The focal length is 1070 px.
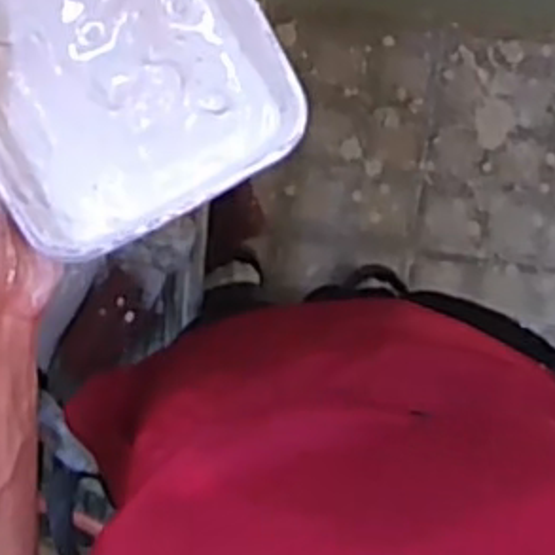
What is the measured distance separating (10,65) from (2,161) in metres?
0.053

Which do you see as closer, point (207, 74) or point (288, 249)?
point (207, 74)

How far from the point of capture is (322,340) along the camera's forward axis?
1.899 feet

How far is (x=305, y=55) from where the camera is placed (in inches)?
60.61

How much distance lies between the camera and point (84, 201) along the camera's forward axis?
41.5 centimetres

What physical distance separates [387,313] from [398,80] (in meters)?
1.009

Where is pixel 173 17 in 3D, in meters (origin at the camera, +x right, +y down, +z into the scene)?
(-0.041, -0.103, 0.419)

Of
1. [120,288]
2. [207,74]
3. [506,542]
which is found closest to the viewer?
[506,542]

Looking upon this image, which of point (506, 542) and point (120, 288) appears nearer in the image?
point (506, 542)

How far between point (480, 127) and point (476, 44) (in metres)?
0.124

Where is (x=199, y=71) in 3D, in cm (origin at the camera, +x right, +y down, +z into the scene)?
(-3.0, -8.1, 41.4)

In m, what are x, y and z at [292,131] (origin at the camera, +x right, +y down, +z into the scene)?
(0.006, -0.053, 0.389)

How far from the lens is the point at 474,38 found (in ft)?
5.161

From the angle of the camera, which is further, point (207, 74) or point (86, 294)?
point (86, 294)

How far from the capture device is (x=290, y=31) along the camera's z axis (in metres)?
1.537

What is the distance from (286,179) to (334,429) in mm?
1074

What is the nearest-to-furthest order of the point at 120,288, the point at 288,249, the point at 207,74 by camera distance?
the point at 207,74
the point at 120,288
the point at 288,249

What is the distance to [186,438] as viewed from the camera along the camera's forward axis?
499 mm

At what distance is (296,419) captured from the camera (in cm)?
49.8

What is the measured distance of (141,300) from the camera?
0.968 metres

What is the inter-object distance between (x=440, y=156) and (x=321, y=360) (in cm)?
106.6

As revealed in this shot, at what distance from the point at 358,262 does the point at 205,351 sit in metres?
0.980

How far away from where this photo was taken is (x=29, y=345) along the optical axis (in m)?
0.421
